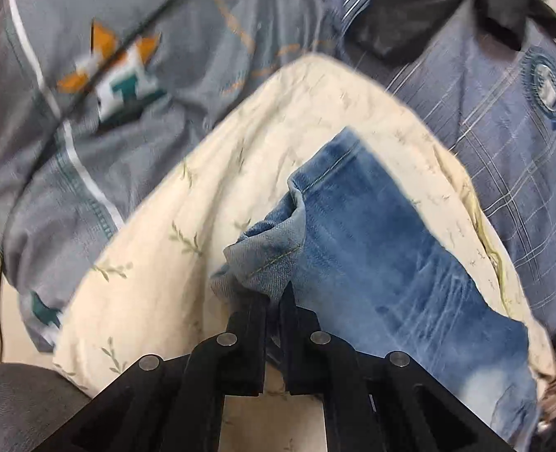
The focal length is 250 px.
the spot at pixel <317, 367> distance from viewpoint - 6 cm
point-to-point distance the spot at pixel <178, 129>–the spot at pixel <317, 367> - 17 cm
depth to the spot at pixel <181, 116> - 17 cm
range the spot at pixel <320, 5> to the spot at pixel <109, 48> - 38 cm
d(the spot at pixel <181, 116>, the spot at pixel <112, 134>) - 5 cm
